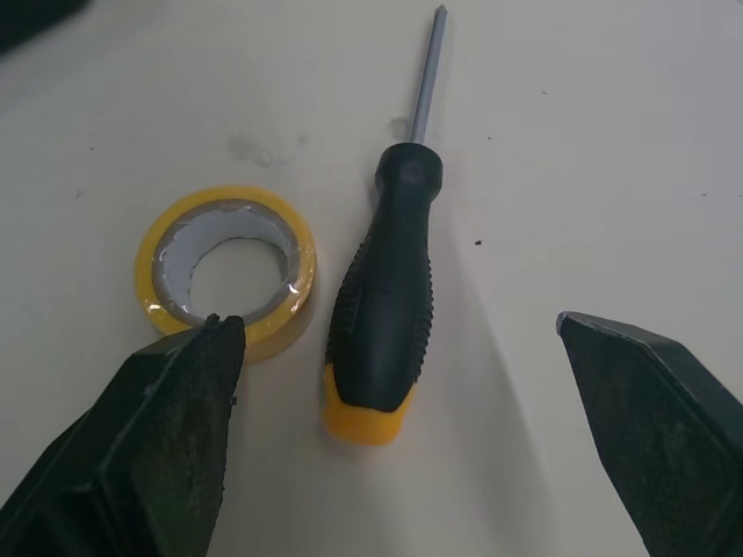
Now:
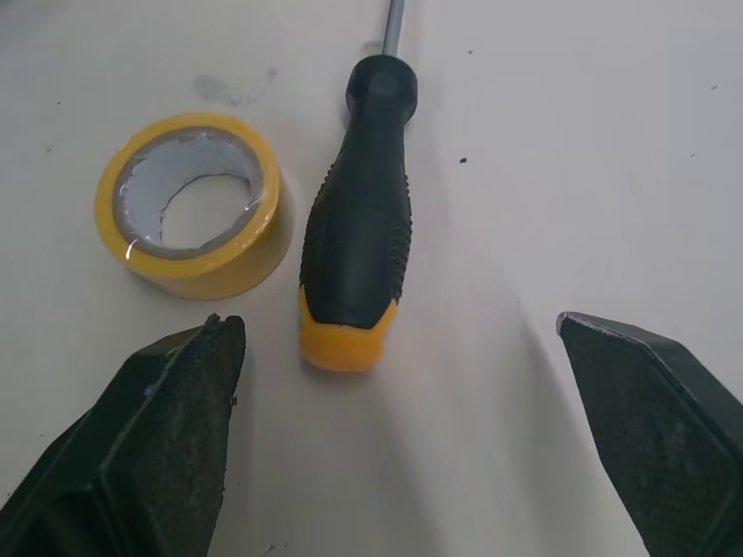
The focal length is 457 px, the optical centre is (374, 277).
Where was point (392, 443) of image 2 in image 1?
[399, 511]
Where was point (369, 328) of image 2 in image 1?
[392, 412]
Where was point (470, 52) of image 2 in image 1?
[490, 137]
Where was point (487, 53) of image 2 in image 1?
[504, 140]
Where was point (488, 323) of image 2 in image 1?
[492, 401]
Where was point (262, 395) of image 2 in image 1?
[281, 457]
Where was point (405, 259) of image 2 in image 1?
[426, 343]
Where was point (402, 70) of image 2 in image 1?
[430, 158]
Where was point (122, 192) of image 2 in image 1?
[162, 256]
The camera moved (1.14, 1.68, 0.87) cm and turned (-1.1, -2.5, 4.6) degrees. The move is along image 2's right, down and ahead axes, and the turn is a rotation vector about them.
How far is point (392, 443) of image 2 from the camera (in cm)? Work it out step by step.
Same point in image 1: (399, 511)
Lens distortion: small
Corrected for the turn = (399, 511) rotated by (1.1, 2.5, -4.6) degrees = (437, 497)
Disparity in y = 497 - 443 = 54 px
Pixels from centre = 497 - 277 = 220 px
Depth = (focal length · move down - pixels from centre · move ahead) / disparity = (457 · 1.68 - 220 · 0.87) / 54 = (767.76 - 191.4) / 54 = 576.36 / 54 = 10.7 cm
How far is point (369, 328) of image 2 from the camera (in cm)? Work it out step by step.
Same point in image 1: (392, 412)
Lens distortion: small
Corrected for the turn = (392, 412) rotated by (1.1, 2.5, -4.6) degrees = (422, 400)
Disparity in y = 400 - 328 = 72 px
Pixels from centre = 400 - 277 = 123 px
Depth = (focal length · move down - pixels from centre · move ahead) / disparity = (457 · 1.68 - 123 · 0.87) / 72 = (767.76 - 107.01) / 72 = 660.75 / 72 = 9.2 cm
